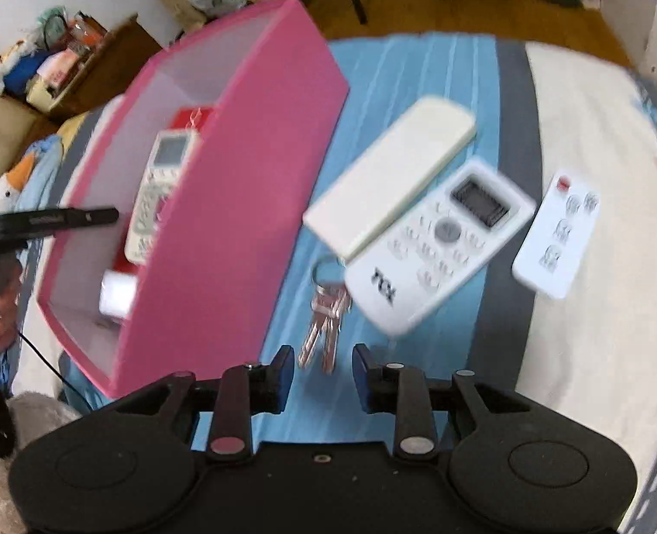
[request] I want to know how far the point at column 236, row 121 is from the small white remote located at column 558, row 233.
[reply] Around 7.9 inches.
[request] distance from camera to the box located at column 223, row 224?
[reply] Around 6.5 inches.
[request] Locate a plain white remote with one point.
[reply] column 389, row 173
